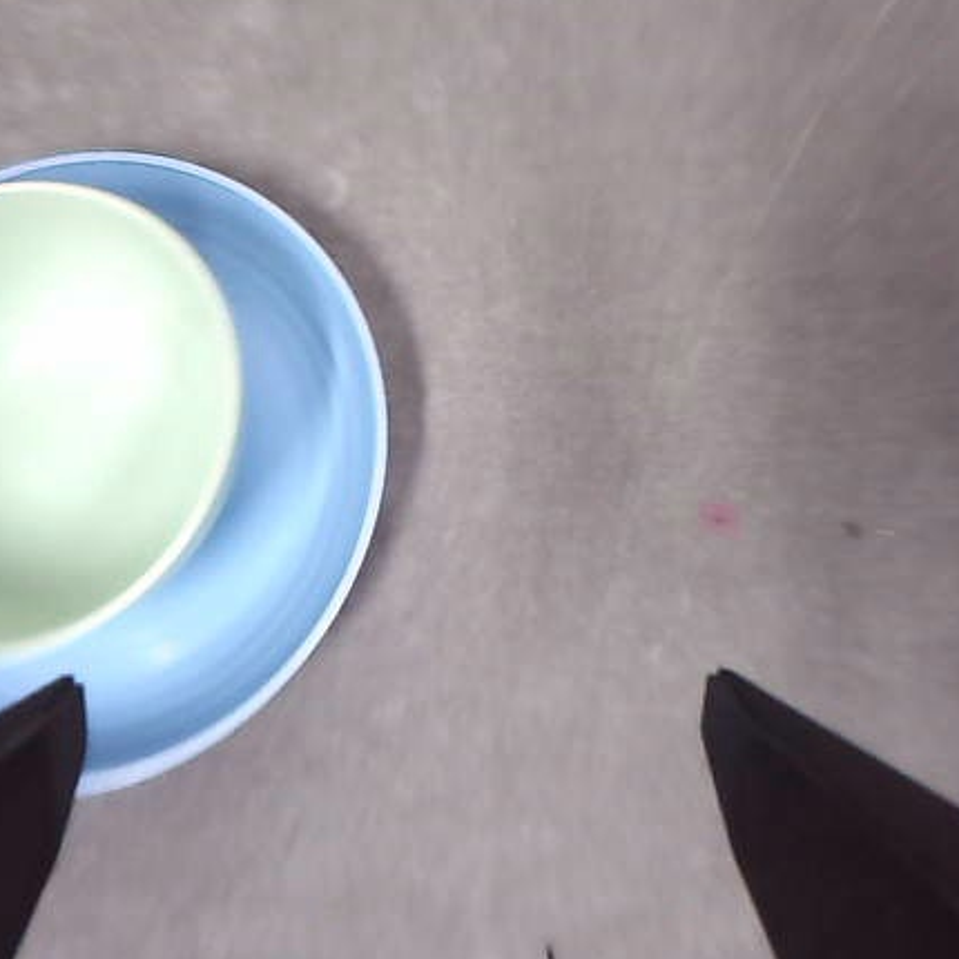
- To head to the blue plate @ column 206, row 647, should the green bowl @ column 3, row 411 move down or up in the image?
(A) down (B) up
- (A) down
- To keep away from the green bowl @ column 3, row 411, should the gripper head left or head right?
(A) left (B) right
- (B) right
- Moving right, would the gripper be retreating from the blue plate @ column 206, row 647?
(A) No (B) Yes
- (B) Yes
